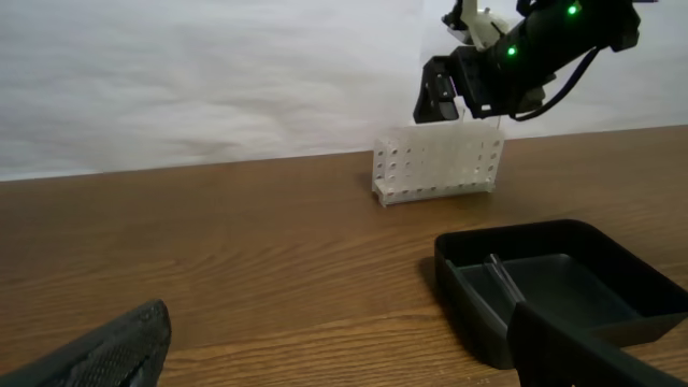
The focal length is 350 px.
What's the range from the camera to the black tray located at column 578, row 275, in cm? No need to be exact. 36
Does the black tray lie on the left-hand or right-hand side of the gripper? right
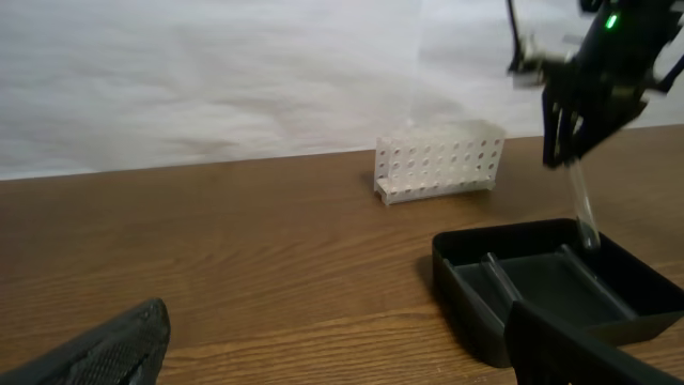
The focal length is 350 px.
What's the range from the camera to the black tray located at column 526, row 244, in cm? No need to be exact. 38
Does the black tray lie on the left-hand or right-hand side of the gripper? right
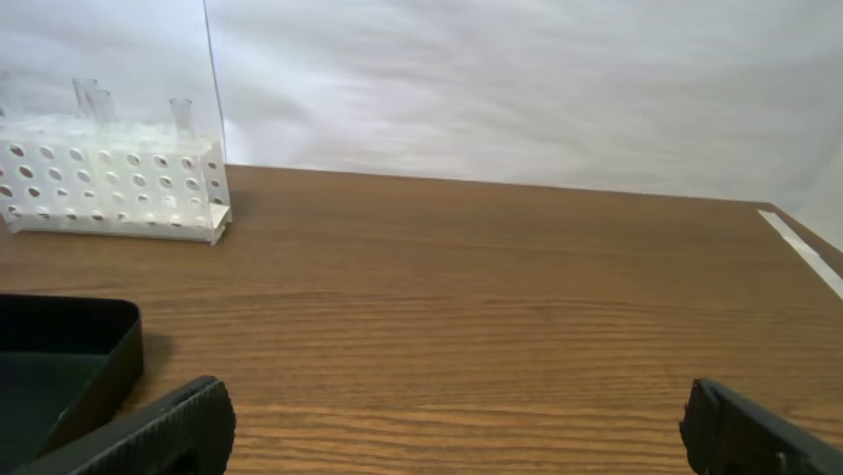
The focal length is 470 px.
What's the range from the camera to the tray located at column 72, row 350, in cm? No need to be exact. 31
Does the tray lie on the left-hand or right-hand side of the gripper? left
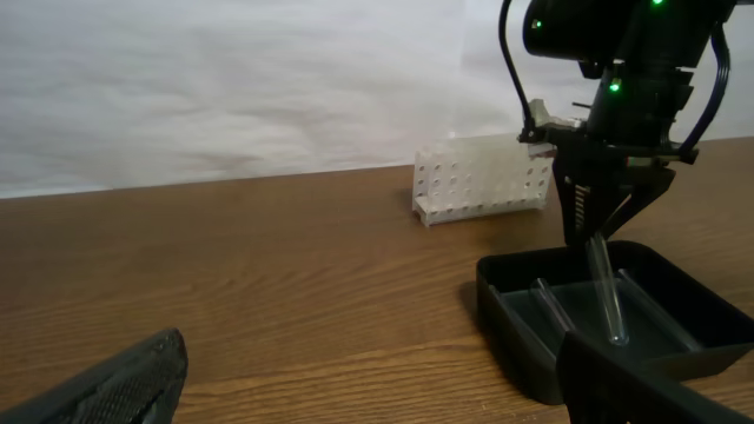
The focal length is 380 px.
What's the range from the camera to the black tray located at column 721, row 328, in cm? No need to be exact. 30
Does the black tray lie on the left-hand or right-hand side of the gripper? right
